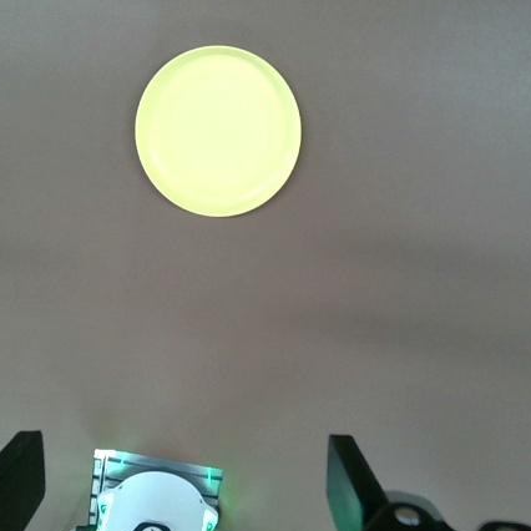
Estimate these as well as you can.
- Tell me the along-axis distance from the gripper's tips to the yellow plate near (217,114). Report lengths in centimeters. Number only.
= 40.3
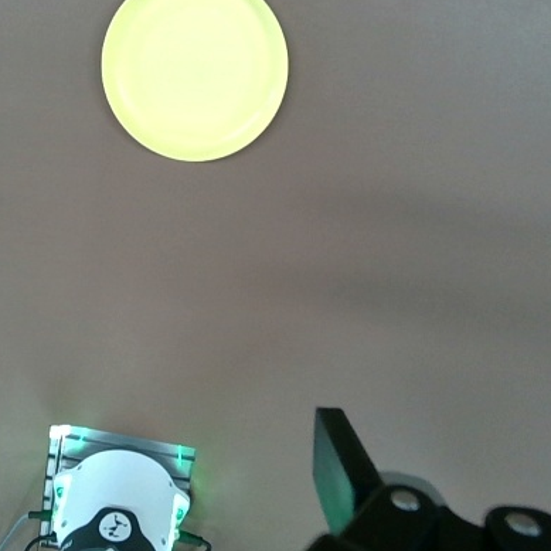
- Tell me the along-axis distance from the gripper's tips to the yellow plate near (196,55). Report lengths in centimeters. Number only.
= 41.1
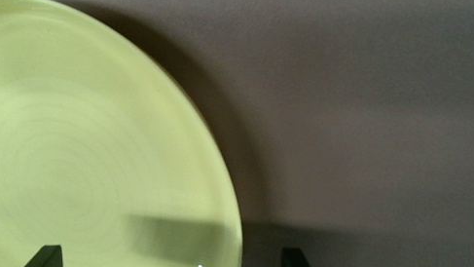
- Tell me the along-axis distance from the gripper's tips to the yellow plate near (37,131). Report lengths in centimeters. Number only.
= 1.4
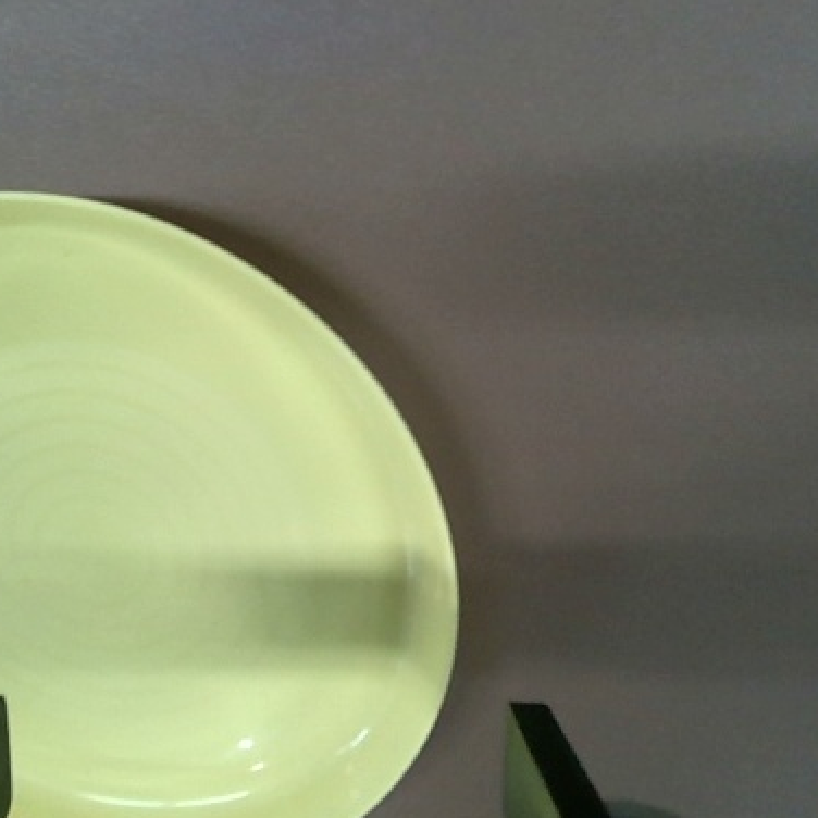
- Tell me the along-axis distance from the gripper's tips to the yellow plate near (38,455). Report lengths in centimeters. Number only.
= 4.6
